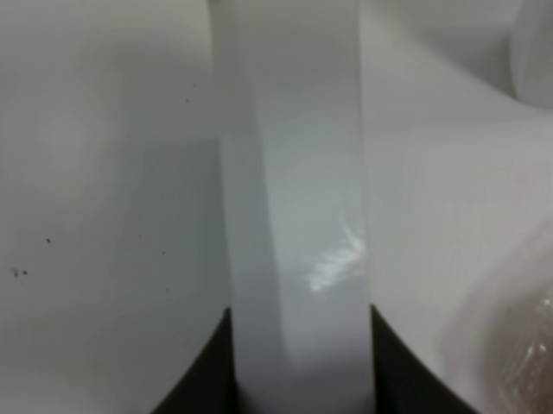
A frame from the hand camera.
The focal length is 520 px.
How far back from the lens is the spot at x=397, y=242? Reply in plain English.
In camera coordinates, the spot at x=397, y=242 has a depth of 0.166 metres.

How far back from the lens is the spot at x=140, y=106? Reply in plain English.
In camera coordinates, the spot at x=140, y=106 has a depth of 0.177 metres.

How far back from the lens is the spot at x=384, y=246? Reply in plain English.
In camera coordinates, the spot at x=384, y=246 has a depth of 0.166 metres.

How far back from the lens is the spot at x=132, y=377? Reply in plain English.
In camera coordinates, the spot at x=132, y=377 has a depth of 0.161 metres.

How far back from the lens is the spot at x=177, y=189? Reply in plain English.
In camera coordinates, the spot at x=177, y=189 has a depth of 0.172 metres.

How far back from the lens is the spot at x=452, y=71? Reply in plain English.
In camera coordinates, the spot at x=452, y=71 has a depth of 0.176 metres.

